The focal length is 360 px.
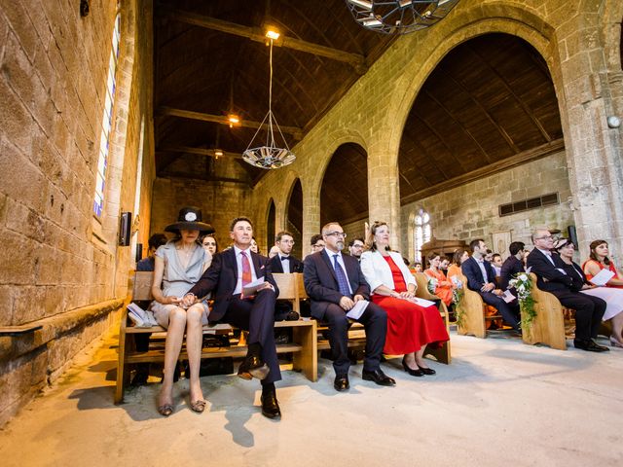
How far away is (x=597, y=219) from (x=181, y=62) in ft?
32.3

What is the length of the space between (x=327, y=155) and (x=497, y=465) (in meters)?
9.63

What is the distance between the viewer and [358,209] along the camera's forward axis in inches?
569

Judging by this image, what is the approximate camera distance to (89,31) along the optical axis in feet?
8.80

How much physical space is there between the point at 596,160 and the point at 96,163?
17.0 ft

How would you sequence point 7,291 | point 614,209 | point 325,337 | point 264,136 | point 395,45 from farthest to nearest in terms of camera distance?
point 264,136, point 395,45, point 614,209, point 325,337, point 7,291

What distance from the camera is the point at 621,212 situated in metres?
3.81

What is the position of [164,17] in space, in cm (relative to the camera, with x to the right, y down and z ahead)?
(-294, -435, 719)

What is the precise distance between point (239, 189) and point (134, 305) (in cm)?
1612

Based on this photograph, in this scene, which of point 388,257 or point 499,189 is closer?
point 388,257

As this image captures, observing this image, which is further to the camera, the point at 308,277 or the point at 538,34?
the point at 538,34

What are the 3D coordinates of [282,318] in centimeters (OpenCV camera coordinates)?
(-21, 61, 256)

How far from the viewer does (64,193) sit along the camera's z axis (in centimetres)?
228

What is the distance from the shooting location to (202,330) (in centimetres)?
216

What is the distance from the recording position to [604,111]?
398 cm

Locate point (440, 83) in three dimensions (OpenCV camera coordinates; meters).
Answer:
(3.00, -3.49, 8.31)

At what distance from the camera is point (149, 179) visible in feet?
40.0

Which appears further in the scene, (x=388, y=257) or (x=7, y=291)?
(x=388, y=257)

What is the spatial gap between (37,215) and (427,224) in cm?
1099

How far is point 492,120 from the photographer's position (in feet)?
27.6

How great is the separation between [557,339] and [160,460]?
3.70 metres

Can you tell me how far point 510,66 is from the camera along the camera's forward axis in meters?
7.20

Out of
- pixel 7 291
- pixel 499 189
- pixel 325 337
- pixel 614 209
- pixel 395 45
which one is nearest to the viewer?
pixel 7 291
